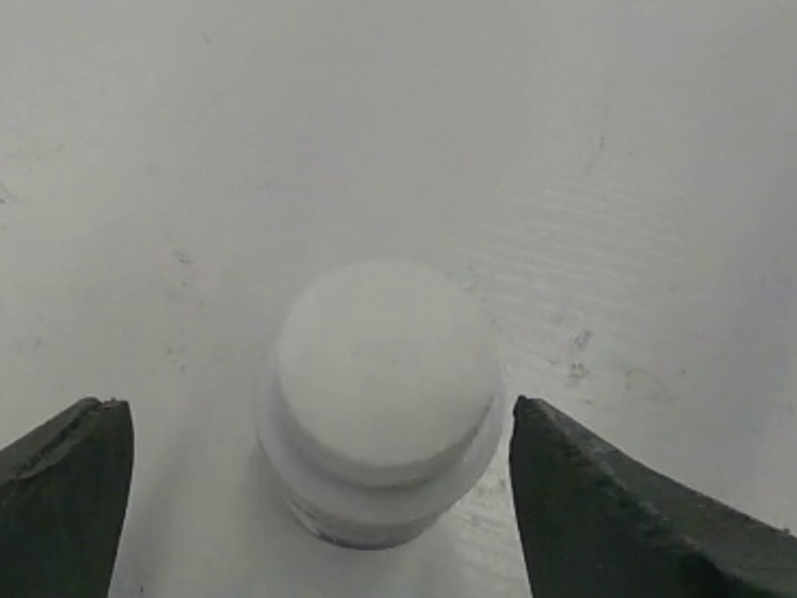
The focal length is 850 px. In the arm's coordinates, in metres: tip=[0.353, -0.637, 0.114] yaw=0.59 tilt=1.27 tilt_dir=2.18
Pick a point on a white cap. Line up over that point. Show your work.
White cap: pixel (382, 412)
Going straight down, the gripper lands at: (317, 416)
Gap right in the image ≈ 0.012 m
Gap up in the image ≈ -0.002 m
Image right, in the arm's axes = (cos(yaw), sin(yaw)) = (cos(0.59), sin(0.59)) = (0.831, 0.556)
Image up, in the arm's axes = (-sin(yaw), cos(yaw)) = (-0.556, 0.831)
Move = gap right × image right + gap up × image up = 0.012 × (0.831, 0.556) + (-0.002) × (-0.556, 0.831) = (0.011, 0.005) m
New position = tip + move = (0.353, -0.637) + (0.011, 0.005) = (0.364, -0.632) m
Distance to move = √(0.011² + 0.005²) = 0.012 m
Already lined up (within 0.02 m)? 0.012 < 0.02, so yes
